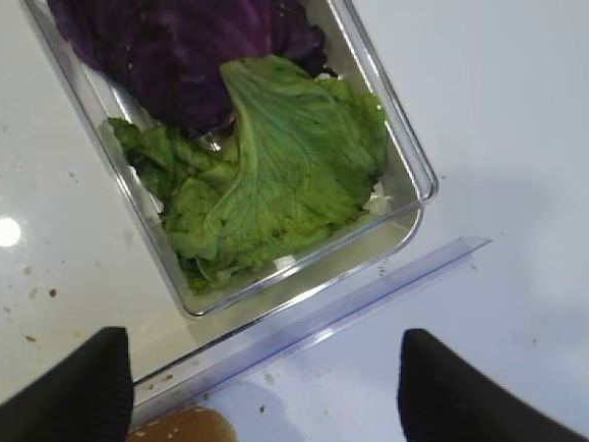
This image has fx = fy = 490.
### Versus the purple cabbage, is the green lettuce further right or further left in the image?
a. left
b. right
b

### Which direction on screen, down or up, brings the green lettuce to the purple cabbage?
a. down
b. up
b

### Does the gripper undershoot the green lettuce with its fingertips when it advances 9.7 cm in its pointing direction?
a. Yes
b. No
a

